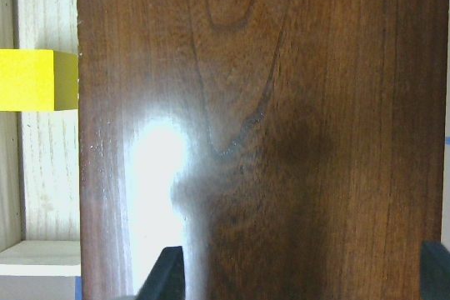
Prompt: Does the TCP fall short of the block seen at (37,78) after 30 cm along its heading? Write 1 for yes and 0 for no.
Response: 0

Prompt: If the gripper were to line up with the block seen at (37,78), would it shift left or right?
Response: left

